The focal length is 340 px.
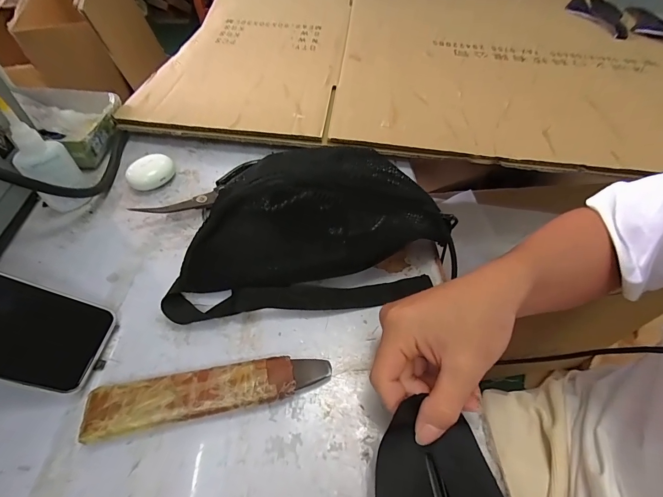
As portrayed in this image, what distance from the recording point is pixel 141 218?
1.317ft

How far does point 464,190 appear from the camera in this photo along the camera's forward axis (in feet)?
2.721

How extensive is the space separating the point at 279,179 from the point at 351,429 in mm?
218

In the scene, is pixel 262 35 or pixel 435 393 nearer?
pixel 435 393

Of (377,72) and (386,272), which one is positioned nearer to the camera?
(386,272)

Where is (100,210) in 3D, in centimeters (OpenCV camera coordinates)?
(-27.5, -4.6, 40.8)

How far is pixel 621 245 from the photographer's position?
1.128 ft

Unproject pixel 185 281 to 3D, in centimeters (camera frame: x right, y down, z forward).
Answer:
(-14.1, 3.2, 33.1)

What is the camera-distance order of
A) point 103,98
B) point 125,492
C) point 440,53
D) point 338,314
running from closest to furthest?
point 125,492, point 338,314, point 103,98, point 440,53

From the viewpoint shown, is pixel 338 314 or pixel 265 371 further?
pixel 338 314

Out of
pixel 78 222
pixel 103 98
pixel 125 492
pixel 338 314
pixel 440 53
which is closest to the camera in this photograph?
pixel 125 492

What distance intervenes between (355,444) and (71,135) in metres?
0.500

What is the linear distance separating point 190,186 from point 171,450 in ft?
0.994

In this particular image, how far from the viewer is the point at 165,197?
42.5cm

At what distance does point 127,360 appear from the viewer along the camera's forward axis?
0.991 feet

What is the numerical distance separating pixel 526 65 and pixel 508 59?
36mm

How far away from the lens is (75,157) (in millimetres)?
428

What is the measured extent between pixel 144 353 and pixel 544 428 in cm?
44.8

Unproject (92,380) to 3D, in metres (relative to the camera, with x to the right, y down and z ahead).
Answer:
(-0.200, 0.110, 0.285)

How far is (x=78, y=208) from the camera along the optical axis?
0.406 m

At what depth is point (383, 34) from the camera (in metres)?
0.664

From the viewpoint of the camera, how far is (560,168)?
0.458 m

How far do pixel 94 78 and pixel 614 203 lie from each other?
187.1 cm
